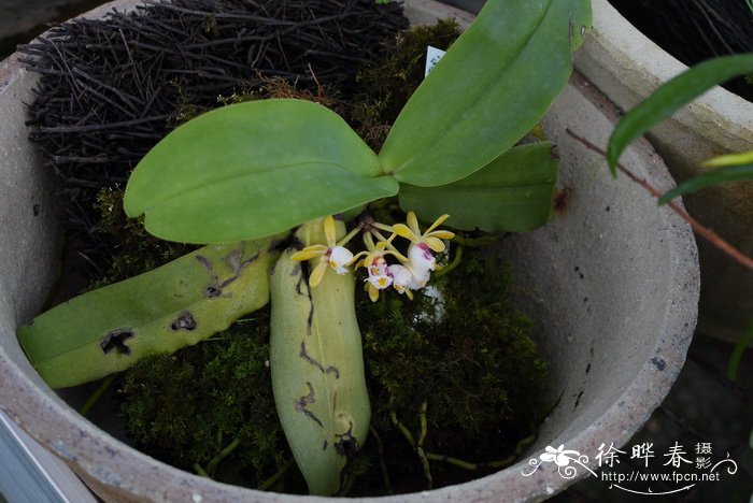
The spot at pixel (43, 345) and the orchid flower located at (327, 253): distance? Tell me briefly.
Best guess: 8.6 cm.
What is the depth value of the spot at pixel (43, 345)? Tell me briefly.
Close to 34.2 cm.
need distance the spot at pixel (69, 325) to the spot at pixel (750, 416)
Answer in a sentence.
It's about 26.7 cm.
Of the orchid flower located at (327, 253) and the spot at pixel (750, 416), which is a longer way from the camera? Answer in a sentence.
It would be the spot at pixel (750, 416).
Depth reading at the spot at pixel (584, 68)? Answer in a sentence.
I'd estimate 37.7 cm.
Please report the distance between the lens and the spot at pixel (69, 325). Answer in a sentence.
The spot at pixel (69, 325) sits about 34.6 cm away.
